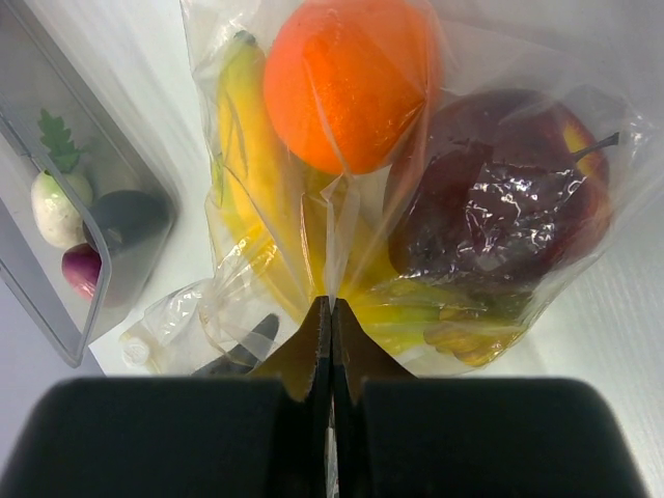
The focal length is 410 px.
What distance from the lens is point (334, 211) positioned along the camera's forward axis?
0.165m

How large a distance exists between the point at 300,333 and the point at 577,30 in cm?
15.9

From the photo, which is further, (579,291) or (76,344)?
(76,344)

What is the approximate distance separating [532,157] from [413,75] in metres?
0.059

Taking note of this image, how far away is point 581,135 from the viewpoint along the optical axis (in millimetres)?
167

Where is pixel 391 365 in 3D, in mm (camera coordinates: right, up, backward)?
(12, -23, -84)

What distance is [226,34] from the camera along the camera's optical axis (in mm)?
258

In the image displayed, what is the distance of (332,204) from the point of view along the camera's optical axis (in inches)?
6.49

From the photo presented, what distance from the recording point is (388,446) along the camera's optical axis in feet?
0.100

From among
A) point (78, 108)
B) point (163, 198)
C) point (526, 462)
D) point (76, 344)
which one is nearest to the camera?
point (526, 462)

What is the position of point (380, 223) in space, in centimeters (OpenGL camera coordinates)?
(1.8, 1.2, -16.5)

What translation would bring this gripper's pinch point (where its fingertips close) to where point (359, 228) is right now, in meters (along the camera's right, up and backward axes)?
(0.011, 0.029, -0.015)

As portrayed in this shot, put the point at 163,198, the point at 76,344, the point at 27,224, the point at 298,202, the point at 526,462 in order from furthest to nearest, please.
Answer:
the point at 27,224, the point at 76,344, the point at 163,198, the point at 298,202, the point at 526,462

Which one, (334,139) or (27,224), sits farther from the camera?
(27,224)

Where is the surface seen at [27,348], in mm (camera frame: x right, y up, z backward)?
(-535, -164, -695)

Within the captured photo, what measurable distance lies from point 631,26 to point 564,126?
0.127 feet

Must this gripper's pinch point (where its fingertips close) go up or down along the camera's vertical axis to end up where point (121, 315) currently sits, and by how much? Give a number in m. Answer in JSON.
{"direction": "down", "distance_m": 0.055}

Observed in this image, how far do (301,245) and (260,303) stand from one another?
44 millimetres

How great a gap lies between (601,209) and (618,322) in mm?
61

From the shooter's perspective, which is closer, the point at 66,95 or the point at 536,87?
the point at 536,87

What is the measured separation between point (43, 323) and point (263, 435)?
579mm

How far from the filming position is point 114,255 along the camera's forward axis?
303 mm

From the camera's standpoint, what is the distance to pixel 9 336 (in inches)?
26.86

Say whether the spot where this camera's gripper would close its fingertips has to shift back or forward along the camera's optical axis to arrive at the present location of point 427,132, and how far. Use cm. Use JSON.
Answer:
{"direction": "forward", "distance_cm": 1.9}

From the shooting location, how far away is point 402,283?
0.166m

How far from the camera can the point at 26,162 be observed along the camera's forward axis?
0.534 m

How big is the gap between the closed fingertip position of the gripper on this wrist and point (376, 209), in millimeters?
44
